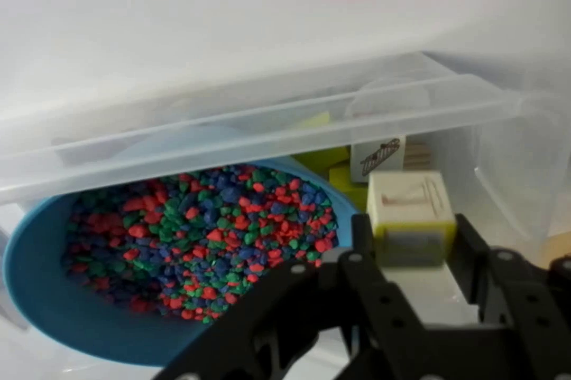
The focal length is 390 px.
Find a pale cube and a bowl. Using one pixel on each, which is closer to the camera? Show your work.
Pale cube: pixel (407, 197), depth ≈ 16.0 cm
Bowl: pixel (45, 280), depth ≈ 19.1 cm
Comparison: 16.0 < 19.1
Closer to the camera: pale cube
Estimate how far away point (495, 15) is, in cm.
22.0
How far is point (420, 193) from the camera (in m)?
0.163
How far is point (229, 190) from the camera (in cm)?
19.4
